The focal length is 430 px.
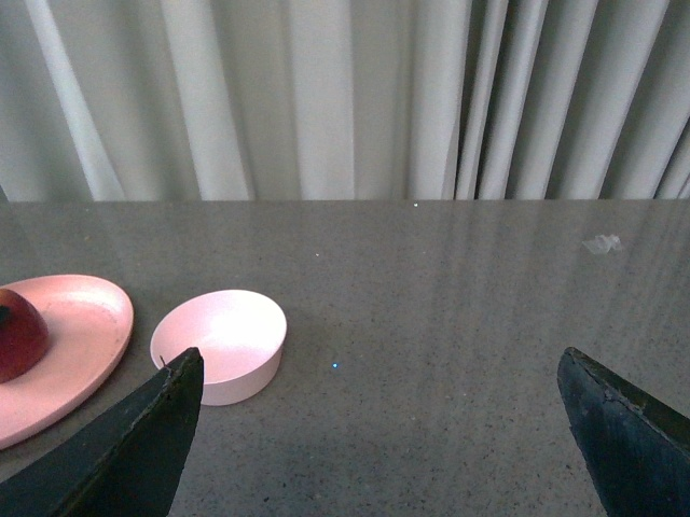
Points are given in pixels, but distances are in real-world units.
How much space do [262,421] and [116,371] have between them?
0.520 feet

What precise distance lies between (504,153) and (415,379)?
42.7 centimetres

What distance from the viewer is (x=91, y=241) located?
61.7cm

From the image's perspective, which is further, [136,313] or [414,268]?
[414,268]

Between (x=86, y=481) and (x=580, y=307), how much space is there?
20.62 inches

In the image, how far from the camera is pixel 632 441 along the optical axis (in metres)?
0.08

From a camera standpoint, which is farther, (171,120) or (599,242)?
(171,120)

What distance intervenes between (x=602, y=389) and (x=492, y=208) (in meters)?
0.67

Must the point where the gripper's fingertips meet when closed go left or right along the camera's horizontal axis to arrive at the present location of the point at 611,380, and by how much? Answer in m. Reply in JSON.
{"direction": "right", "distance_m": 0.046}

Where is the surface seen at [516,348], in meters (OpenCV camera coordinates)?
(0.173, 0.086, 0.432)

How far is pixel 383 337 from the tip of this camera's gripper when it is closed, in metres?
0.35

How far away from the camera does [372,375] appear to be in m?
0.40

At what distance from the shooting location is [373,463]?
1.078 feet

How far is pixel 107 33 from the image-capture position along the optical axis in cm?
59.5

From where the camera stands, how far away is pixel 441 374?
0.40 m

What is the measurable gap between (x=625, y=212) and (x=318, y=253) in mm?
510

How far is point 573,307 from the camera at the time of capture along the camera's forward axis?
0.49m

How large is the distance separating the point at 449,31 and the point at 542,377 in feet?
1.47

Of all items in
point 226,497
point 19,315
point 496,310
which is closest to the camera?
point 226,497

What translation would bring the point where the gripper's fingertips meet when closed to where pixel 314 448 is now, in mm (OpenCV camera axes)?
(-33, 124, 239)

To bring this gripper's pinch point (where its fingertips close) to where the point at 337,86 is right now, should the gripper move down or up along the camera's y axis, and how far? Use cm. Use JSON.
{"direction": "up", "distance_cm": 27.7}

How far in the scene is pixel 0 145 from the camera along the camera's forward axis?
0.70m

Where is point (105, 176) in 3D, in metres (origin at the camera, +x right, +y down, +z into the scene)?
(-0.404, -0.147, 0.716)

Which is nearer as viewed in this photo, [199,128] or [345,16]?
[345,16]

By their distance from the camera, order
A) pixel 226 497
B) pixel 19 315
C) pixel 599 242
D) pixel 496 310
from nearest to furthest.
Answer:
pixel 226 497, pixel 19 315, pixel 496 310, pixel 599 242

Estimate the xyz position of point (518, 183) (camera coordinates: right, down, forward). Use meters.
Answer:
(0.287, -0.133, 0.713)

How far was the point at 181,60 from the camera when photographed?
0.60 metres
